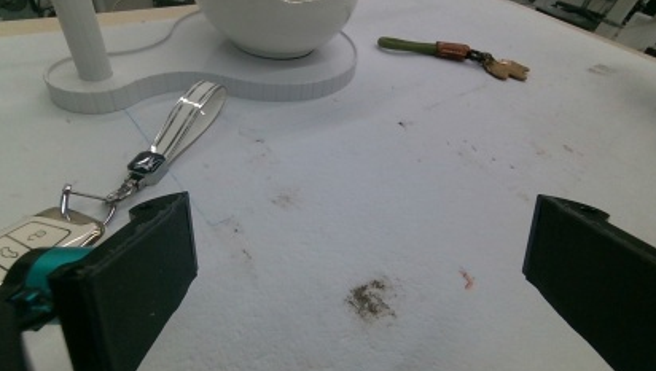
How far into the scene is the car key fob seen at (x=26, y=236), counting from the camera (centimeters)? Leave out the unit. 14.2
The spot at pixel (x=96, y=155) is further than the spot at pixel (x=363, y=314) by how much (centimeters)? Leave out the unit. 4.3
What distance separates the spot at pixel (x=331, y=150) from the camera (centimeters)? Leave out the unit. 23.8
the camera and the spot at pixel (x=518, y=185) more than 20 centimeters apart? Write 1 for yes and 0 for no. 1
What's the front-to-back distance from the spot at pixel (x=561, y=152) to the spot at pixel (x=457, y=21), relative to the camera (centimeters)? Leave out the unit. 20.8
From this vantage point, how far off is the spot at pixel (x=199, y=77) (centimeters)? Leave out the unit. 25.8
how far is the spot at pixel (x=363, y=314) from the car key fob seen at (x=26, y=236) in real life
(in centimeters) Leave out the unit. 14.8
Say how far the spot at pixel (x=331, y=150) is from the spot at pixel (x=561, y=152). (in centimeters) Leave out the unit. 19.7
